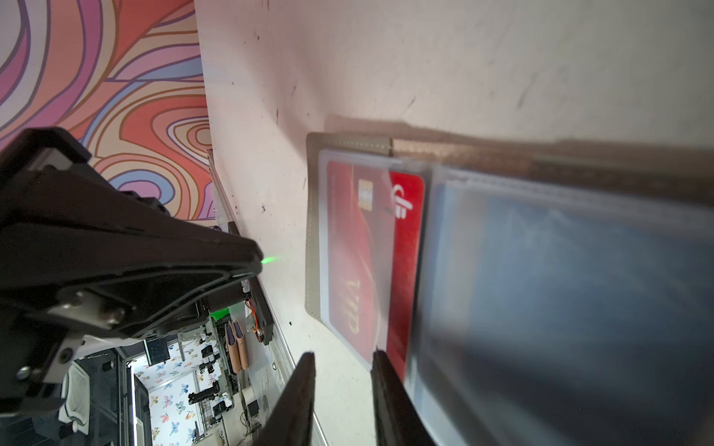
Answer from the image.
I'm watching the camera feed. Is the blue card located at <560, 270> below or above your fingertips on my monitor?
The blue card located at <560, 270> appears above the fingertips in the frame.
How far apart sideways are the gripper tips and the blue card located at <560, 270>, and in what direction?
48 millimeters right, approximately.
